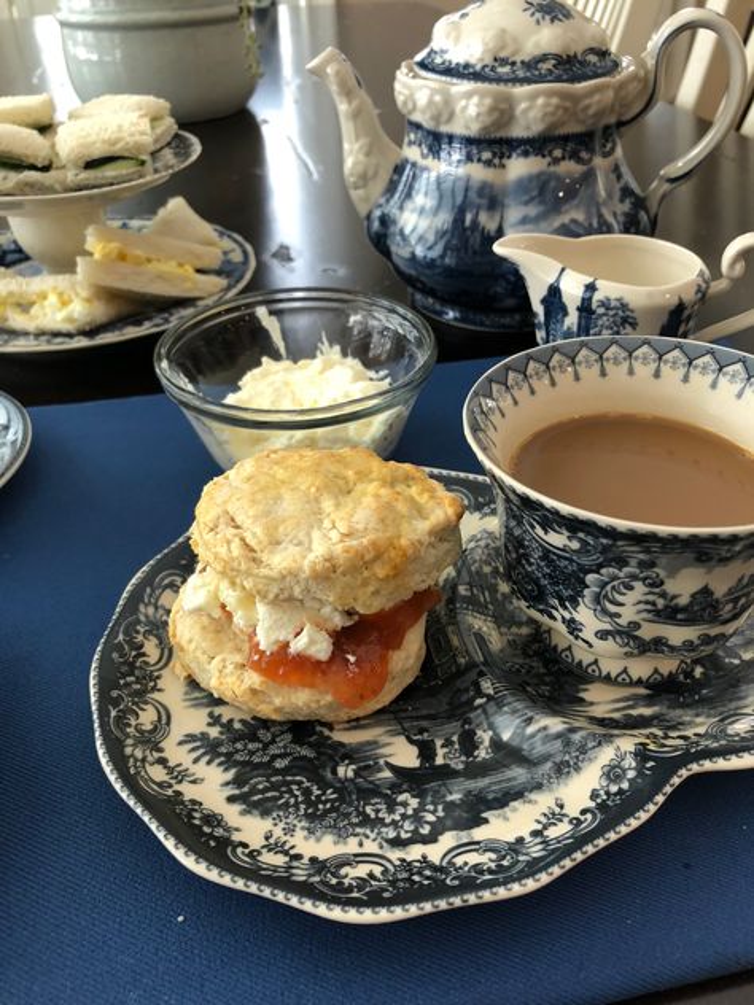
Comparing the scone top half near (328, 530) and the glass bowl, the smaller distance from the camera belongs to the scone top half.
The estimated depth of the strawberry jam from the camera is 13.3 in.
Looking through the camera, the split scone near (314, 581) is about 12.8 in away.
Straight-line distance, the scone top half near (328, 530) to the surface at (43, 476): 6.1 in.
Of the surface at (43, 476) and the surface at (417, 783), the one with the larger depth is the surface at (43, 476).
